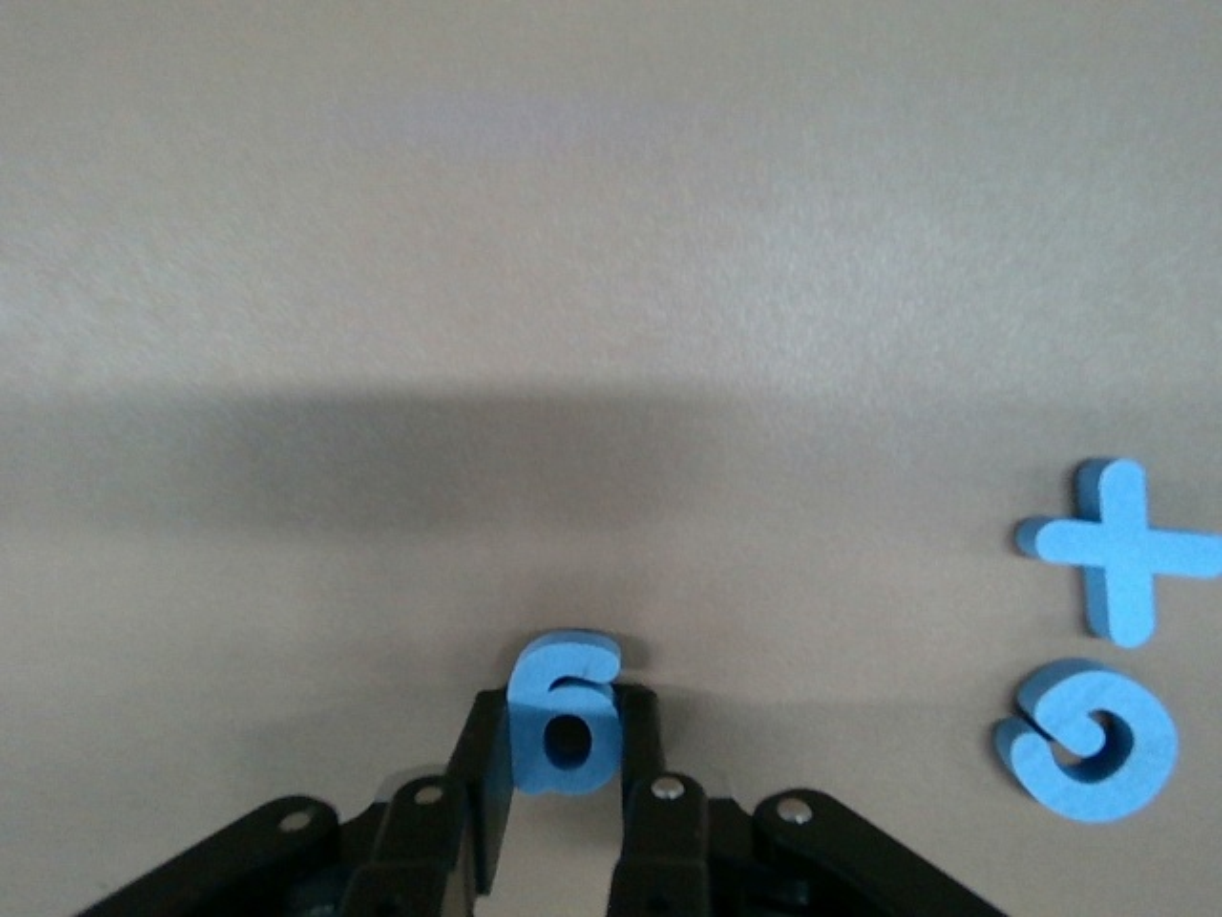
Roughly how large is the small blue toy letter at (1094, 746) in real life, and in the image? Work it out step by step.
True span ~ 3.3 cm
Edge pixels: (1018, 699), (1162, 788)
Span in the image = sqrt((1162 - 1018)**2 + (788 - 699)**2) = 169 px
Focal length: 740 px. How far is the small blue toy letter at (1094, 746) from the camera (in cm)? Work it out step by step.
Depth = focal length * true span / span in the image = 740 * 3.3 / 169 = 14.4 cm
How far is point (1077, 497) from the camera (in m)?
0.149
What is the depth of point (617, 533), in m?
0.154
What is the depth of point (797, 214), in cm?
14.5
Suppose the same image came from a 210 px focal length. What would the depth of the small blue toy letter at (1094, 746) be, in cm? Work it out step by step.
Depth = focal length * true span / span in the image = 210 * 3.3 / 169 = 4.1 cm
